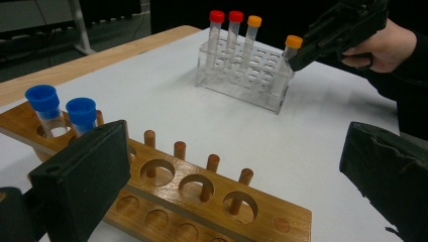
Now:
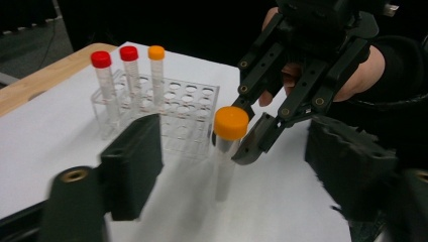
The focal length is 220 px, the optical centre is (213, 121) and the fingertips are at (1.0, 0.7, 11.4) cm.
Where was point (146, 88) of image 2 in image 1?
[239, 50]
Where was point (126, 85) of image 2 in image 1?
[223, 45]
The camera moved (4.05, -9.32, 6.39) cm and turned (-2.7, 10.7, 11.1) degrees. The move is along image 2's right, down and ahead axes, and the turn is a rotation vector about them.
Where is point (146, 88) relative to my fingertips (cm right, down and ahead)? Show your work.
Match in image 1: (239, 50)
Lens distortion: small
Corrected for the turn = (239, 50) rotated by (2.7, -10.7, -11.1) degrees = (183, 39)
Parallax in y = 39 - 88 = -49 px
Pixels from centre = 39 - 121 = -82 px
Depth = (focal length * move down - pixels from centre * move ahead) / parallax = (220 * (-9.32) - (-82) * 6.39) / (-49) = (-2050.4 - (-523.98)) / (-49) = -1526.42 / (-49) = 31.2 cm
Right of the camera = (x - centre x) * depth / focal length = (146 - 213) * 31.2 / 220 = -9.5 cm
Down from the camera = (y - centre y) * depth / focal length = (88 - 121) * 31.2 / 220 = -4.7 cm
Offset = (right, down, depth) - fingertips = (-9.5, -4.7, 31.2) - (1.0, 0.7, 11.4) = (-10.5, -5.4, 19.8) cm
Would closing now pinch that exact spot? no
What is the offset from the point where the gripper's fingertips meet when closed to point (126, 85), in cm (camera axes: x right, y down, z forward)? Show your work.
Match in image 1: (223, 45)
Lens distortion: small
Corrected for the turn = (223, 45) rotated by (2.7, -10.7, -11.1) degrees = (165, 35)
Parallax in y = 35 - 85 = -50 px
Pixels from centre = 35 - 121 = -86 px
Depth = (focal length * move down - pixels from centre * move ahead) / parallax = (220 * (-9.32) - (-86) * 6.39) / (-50) = (-2050.4 - (-549.54)) / (-50) = -1500.86 / (-50) = 30.0 cm
Right of the camera: about -12.0 cm
Down from the camera: about -5.0 cm
Offset = (right, down, depth) - fingertips = (-12.0, -5.0, 30.0) - (1.0, 0.7, 11.4) = (-13.0, -5.7, 18.6) cm
Would closing now pinch that exact spot? no
